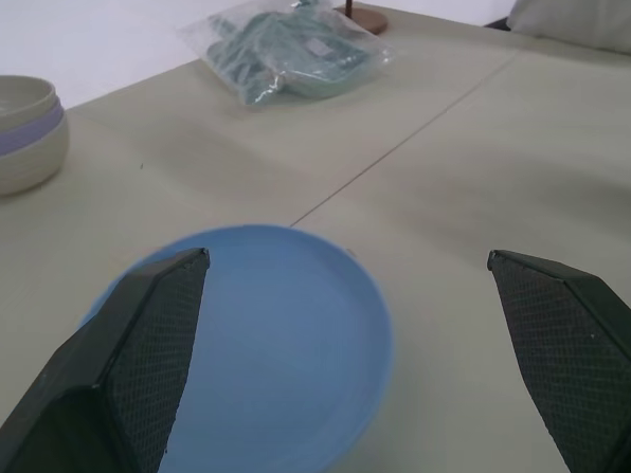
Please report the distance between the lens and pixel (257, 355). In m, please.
I'd estimate 0.261 m.
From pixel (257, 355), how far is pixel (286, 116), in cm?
Best guess: 33.2 cm.
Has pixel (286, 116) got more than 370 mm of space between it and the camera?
yes
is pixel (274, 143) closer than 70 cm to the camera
yes
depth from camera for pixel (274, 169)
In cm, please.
It's roughly 42.4 cm from the lens.
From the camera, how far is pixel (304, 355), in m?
I'd say 0.258 m.
